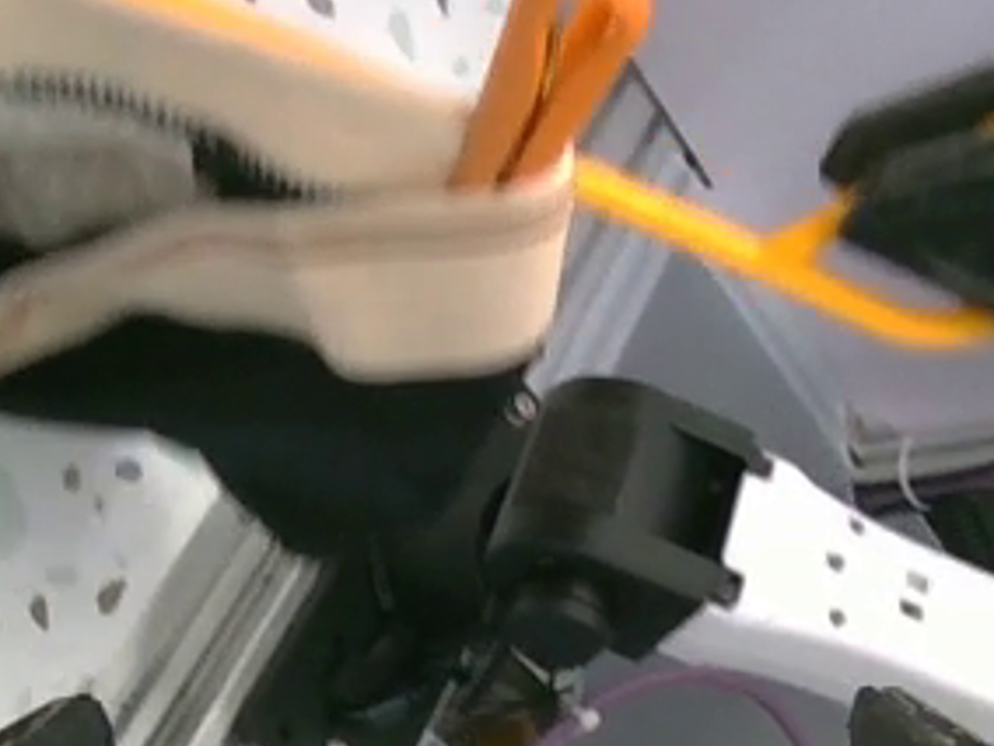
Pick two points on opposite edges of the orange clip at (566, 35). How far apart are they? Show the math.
Actual span ~ 1.8 cm
Opposite edges: (510, 15), (628, 58)
Apparent span = sqrt((628 - 510)**2 + (58 - 15)**2) = 126 px
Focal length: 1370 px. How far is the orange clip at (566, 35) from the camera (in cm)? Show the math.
Depth = focal length * actual span / apparent span = 1370 * 1.8 / 126 = 19.6 cm
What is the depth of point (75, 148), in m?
0.23
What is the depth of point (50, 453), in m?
0.43
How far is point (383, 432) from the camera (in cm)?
26.0
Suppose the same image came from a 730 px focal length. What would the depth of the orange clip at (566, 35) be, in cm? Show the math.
Depth = focal length * actual span / apparent span = 730 * 1.8 / 126 = 10.4 cm
